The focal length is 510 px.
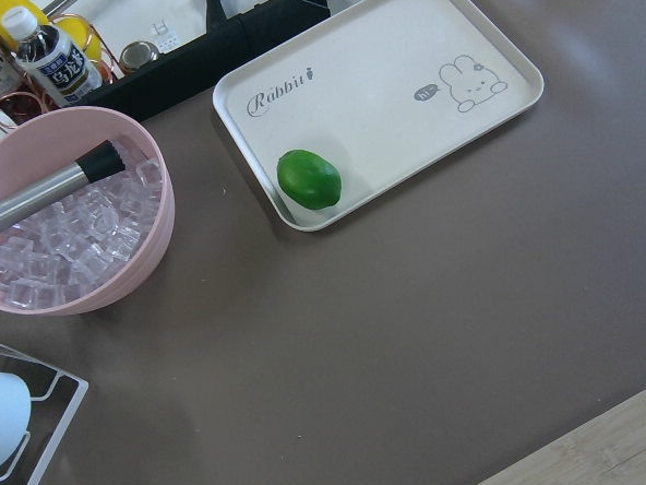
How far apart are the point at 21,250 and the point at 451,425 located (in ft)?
1.323

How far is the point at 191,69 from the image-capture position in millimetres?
558

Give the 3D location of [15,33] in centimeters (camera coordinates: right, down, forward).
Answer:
(-31.1, -21.2, 50.9)

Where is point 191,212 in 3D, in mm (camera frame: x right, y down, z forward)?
(-136, -31, 522)

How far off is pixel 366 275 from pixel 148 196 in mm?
211

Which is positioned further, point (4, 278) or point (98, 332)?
point (98, 332)

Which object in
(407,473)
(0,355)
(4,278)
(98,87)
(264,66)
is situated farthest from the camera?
(264,66)

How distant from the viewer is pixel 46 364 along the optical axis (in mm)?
465

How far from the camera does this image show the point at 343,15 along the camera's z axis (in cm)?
58.4

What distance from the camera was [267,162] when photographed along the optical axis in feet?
1.747

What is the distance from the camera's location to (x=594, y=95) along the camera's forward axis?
1.702ft

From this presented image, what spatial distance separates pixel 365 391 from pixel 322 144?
25.2 centimetres

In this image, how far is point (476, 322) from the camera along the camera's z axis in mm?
449

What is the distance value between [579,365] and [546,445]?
0.072m

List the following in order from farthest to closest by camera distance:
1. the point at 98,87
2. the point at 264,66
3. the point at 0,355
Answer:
the point at 264,66
the point at 98,87
the point at 0,355

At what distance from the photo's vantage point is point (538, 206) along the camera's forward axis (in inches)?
18.97

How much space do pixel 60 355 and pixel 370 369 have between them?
29.4 cm

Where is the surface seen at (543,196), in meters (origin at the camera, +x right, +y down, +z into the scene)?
(0.210, -0.044, 0.485)

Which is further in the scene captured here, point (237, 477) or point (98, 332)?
point (98, 332)

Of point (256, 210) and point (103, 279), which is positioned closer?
point (103, 279)

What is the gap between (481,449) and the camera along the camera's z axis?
0.411 m

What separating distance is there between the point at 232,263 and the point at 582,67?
413 mm

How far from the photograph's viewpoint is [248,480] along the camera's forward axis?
1.383 feet
